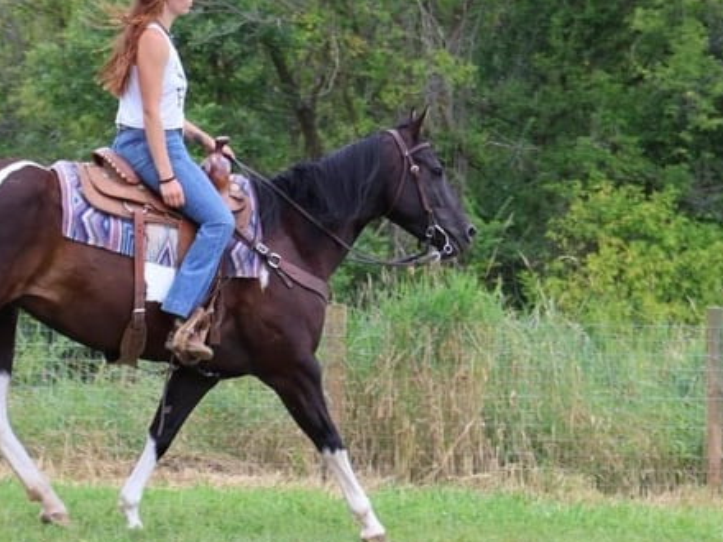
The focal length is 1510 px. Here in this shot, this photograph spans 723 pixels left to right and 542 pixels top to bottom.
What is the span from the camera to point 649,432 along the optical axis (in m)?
11.1

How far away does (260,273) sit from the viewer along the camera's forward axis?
7650mm

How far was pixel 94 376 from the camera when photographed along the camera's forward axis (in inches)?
468

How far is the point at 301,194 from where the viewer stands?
315 inches

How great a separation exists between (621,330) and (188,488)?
12.5ft

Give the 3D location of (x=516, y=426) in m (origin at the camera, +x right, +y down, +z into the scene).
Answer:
(1.12, 1.12, 11.00)

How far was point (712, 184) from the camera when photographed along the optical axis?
24628mm

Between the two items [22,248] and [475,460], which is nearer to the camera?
[22,248]

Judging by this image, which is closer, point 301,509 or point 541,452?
point 301,509

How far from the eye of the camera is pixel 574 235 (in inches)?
885

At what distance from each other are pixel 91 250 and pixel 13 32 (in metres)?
21.7

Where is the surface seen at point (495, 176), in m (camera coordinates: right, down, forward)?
(2.14, -1.51, 24.28)

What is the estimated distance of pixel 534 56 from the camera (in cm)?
2521

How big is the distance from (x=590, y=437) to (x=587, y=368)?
59 centimetres

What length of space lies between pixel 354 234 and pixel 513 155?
1650 centimetres

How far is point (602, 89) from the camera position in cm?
2440

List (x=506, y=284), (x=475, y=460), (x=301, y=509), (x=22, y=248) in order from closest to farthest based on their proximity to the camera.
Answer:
(x=22, y=248)
(x=301, y=509)
(x=475, y=460)
(x=506, y=284)

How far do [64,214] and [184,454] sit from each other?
4304mm

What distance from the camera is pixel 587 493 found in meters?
10.4

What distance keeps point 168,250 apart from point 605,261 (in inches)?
570

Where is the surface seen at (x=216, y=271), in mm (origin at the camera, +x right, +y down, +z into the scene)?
(-717, 4, 7419)

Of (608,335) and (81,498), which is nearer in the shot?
(81,498)

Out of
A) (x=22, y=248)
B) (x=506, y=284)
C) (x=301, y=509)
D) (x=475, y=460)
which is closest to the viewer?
(x=22, y=248)
